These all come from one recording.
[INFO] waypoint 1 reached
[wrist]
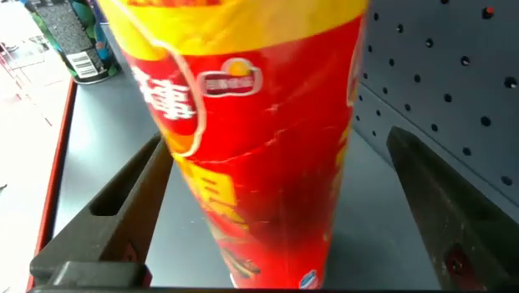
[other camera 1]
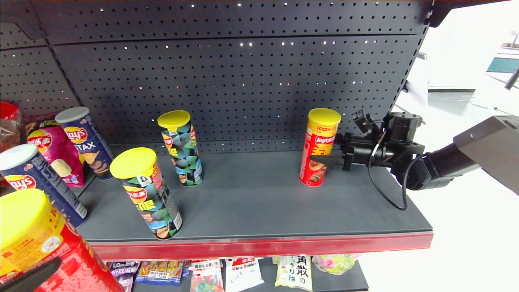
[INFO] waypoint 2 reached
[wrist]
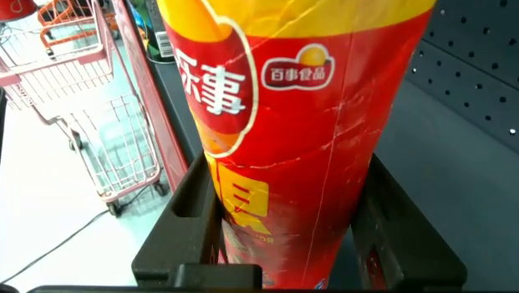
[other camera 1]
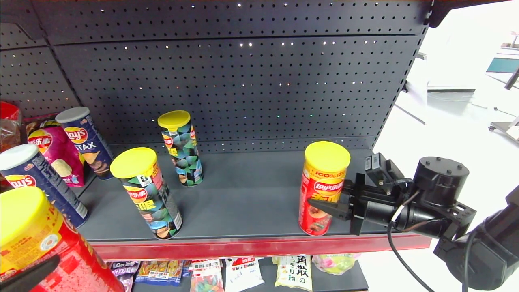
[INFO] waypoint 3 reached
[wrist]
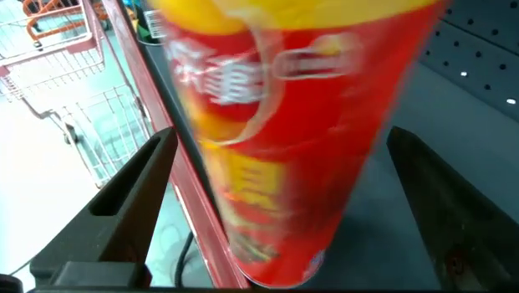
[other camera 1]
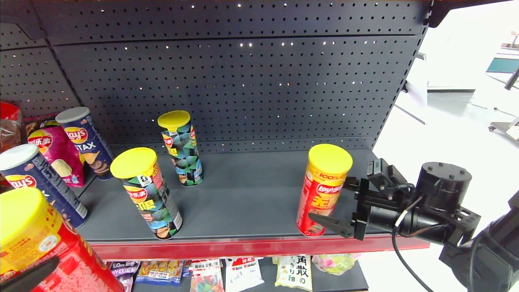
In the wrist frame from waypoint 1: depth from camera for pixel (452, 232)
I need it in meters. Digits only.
0.078
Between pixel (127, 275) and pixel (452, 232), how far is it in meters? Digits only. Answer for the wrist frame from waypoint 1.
0.087
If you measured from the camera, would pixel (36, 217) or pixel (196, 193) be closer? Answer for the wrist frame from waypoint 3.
pixel (196, 193)
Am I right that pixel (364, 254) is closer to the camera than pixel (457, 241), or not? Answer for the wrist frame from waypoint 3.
no
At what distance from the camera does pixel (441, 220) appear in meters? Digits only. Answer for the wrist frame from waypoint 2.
0.217
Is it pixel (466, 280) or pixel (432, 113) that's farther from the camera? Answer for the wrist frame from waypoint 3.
pixel (432, 113)
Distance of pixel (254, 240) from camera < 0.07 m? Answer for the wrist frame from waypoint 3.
no
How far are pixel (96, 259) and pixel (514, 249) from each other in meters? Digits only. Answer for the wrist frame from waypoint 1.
0.099
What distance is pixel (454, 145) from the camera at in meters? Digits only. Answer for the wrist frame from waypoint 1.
0.170
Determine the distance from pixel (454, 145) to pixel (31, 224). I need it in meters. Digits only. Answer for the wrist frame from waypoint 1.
0.325
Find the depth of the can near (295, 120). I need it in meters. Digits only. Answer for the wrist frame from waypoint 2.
0.060
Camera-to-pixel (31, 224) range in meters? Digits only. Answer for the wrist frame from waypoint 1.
0.229
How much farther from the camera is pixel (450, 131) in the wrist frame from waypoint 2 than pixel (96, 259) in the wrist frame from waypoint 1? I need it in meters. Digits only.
0.224
